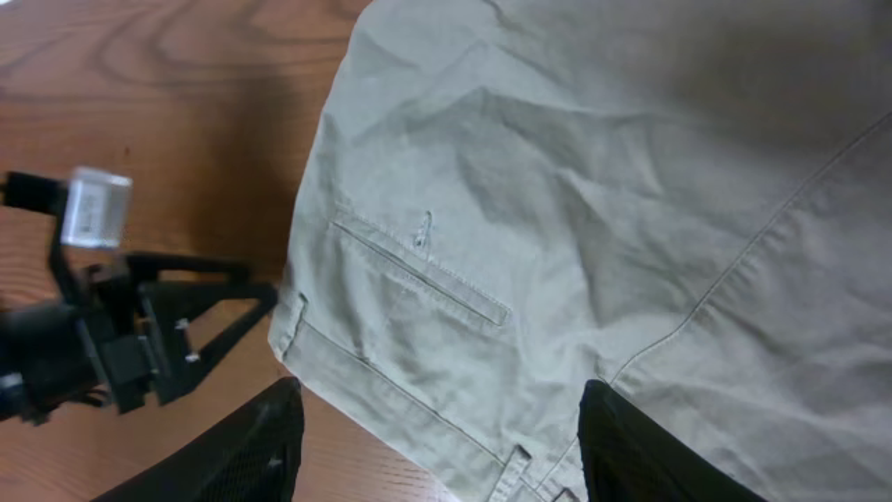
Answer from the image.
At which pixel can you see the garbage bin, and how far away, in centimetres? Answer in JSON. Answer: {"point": null, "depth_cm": null}
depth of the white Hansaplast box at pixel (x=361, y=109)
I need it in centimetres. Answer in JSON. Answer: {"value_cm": null}
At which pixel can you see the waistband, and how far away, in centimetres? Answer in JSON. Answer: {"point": [390, 391], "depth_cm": 30}
